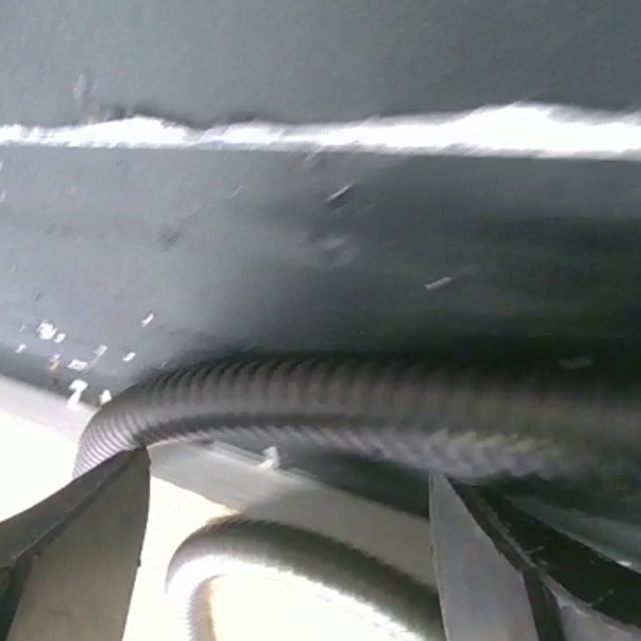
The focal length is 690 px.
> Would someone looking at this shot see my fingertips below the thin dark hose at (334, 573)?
no
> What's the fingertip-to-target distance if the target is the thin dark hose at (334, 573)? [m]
0.025 m
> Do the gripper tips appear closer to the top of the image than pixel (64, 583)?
yes
